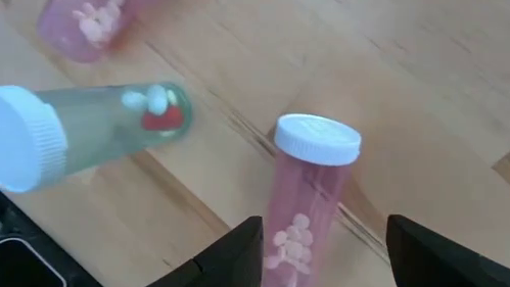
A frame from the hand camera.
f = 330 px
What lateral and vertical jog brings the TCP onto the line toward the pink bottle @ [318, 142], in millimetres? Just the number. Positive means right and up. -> [-5, 31]
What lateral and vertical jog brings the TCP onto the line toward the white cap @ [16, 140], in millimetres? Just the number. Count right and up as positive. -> [-77, 35]
